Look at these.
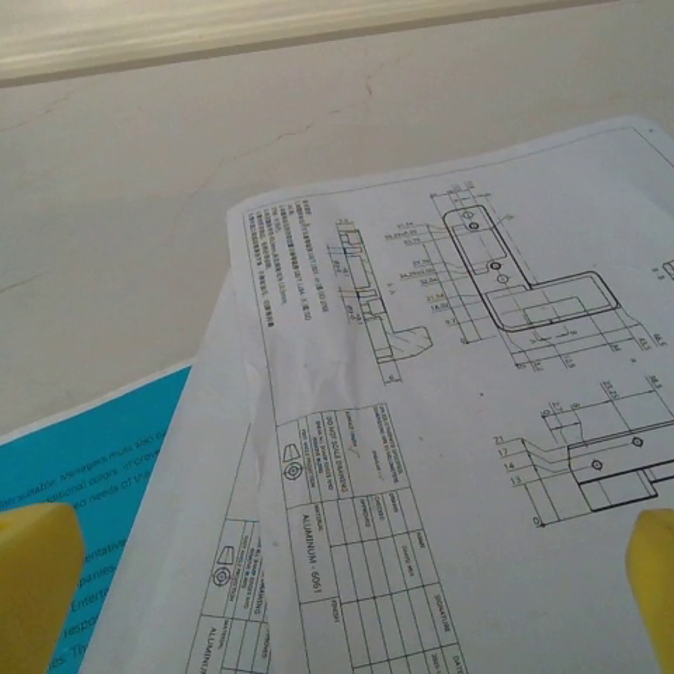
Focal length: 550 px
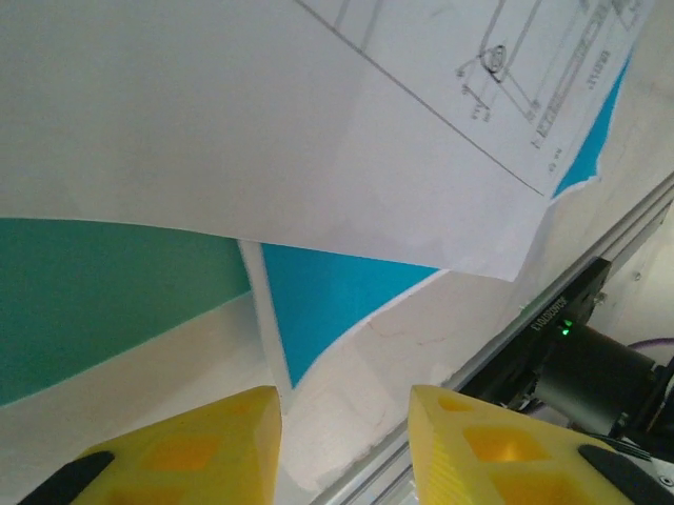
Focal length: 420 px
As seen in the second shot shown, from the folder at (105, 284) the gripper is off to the right.
